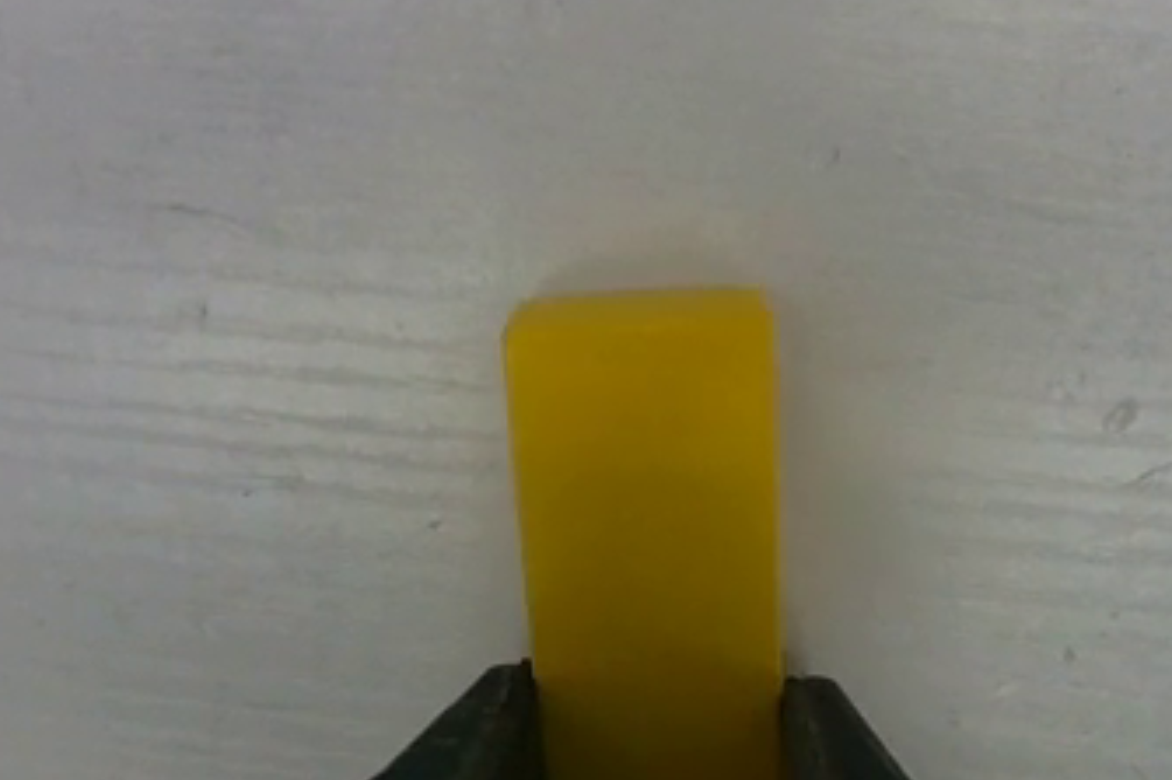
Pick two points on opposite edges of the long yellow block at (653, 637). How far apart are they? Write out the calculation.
Physical span ≈ 2.5 cm
Edges: (530, 644), (781, 631)
Span in the image = √((781 - 530)² + (644 - 631)²) = 251 px
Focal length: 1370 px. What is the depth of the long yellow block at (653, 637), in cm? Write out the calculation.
Distance from the camera = focal length × physical span / span in the image = 1370 × 2.5 / 251 = 13.6 cm
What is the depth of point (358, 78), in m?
0.131
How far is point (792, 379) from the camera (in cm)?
14.1
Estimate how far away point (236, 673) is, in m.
0.153
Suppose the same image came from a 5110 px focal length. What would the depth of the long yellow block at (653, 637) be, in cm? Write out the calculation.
Distance from the camera = focal length × physical span / span in the image = 5110 × 2.5 / 251 = 50.9 cm
